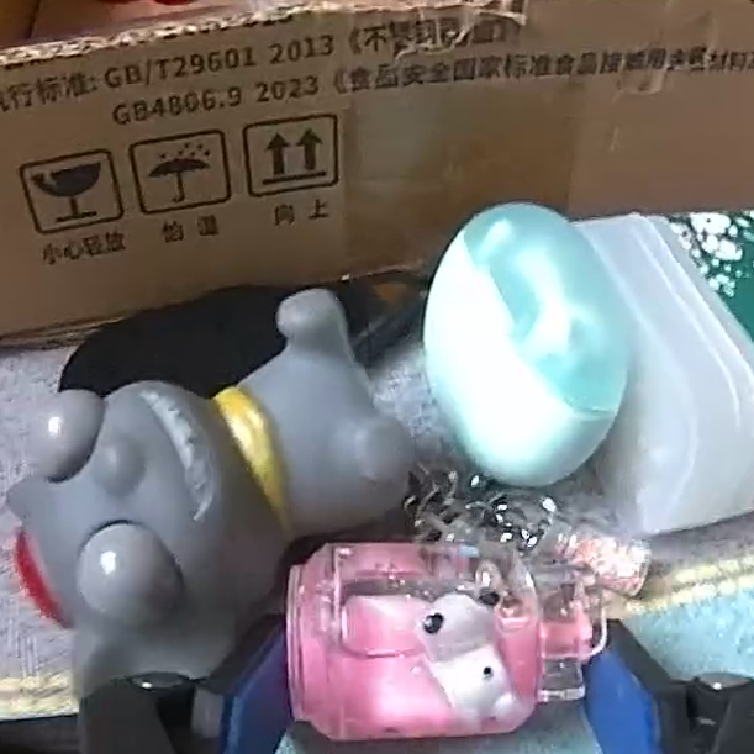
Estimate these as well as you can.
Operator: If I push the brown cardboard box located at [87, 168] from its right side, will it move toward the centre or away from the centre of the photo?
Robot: away from the centre
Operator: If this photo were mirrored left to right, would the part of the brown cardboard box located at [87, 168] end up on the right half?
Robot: yes
